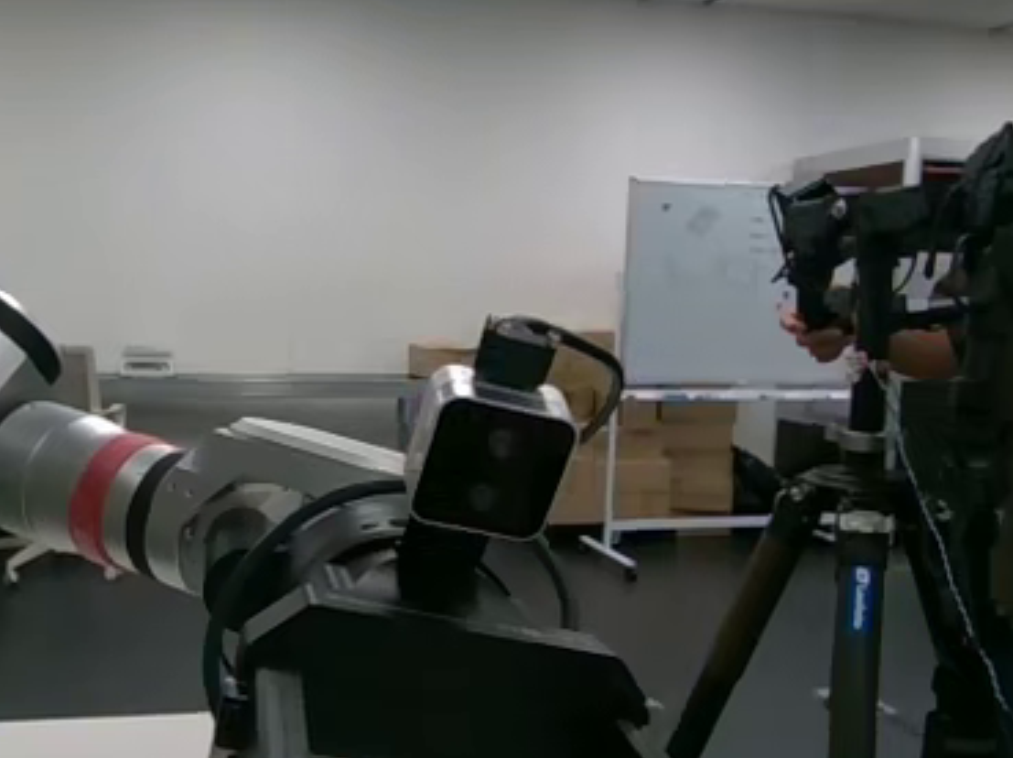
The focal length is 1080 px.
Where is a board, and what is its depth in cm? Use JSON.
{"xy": [698, 281], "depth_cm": 459.7}
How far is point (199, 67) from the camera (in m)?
4.718
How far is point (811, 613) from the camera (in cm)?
418.0
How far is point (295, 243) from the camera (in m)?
4.826
